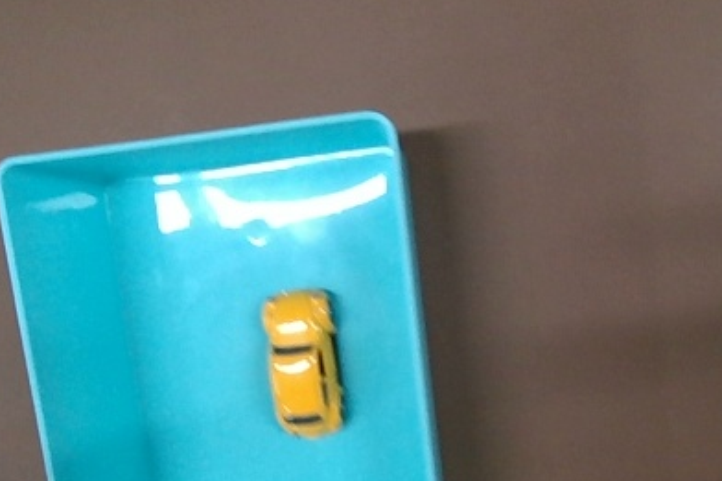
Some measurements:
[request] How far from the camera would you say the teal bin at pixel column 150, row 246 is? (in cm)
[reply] Around 51.8cm.
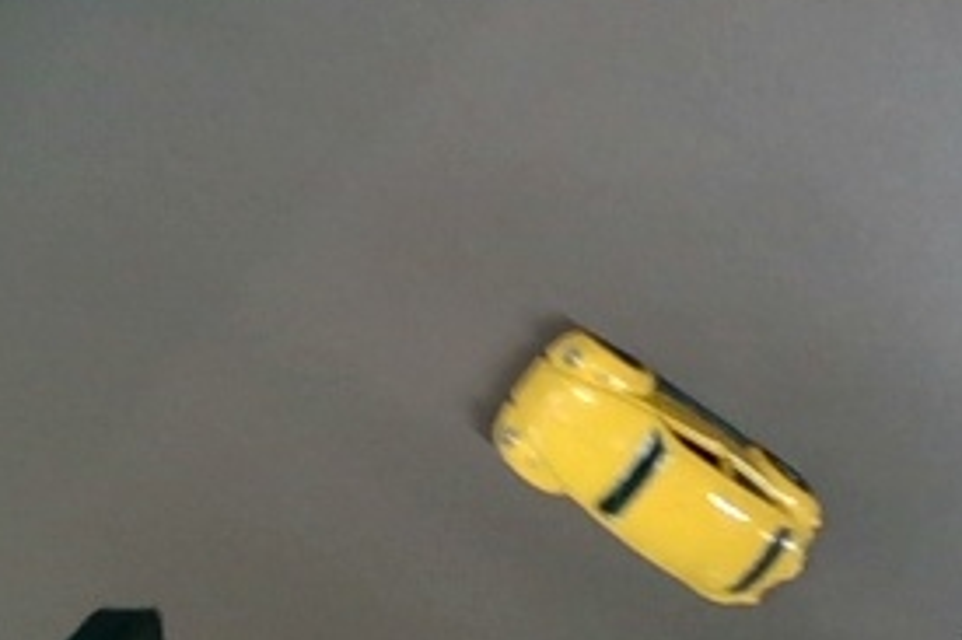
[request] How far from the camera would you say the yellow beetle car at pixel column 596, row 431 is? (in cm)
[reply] Around 40.1cm.
